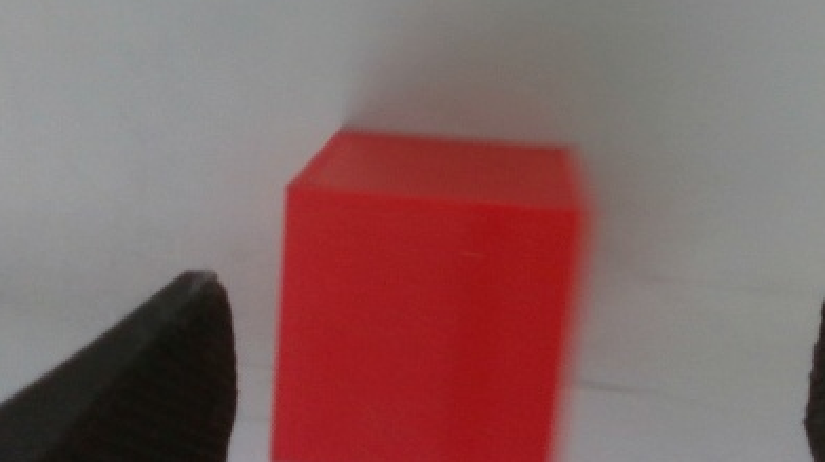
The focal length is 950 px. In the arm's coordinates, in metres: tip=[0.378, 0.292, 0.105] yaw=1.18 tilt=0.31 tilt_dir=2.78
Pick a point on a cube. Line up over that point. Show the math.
Cube: at (427, 323)
Where the gripper would land: (507, 282)
Gap right in the image ~ -0.013 m
Gap up in the image ~ -0.008 m
Image right, in the arm's axes = (cos(yaw), sin(yaw)) = (cos(1.18), sin(1.18)) = (0.381, 0.925)
Image up, in the arm's axes = (-sin(yaw), cos(yaw)) = (-0.925, 0.381)
Move = gap right * image right + gap up * image up = -0.013 * (0.381, 0.925) + (-0.008) * (-0.925, 0.381) = (0.002, -0.015) m
Goal = tip + move = (0.378, 0.292) + (0.002, -0.015) = (0.380, 0.277) m
Length of the move = sqrt(0.002**2 + (-0.015)**2) = 0.015 m
Lined up already (within 0.02 m)? 0.015 < 0.02, so yes
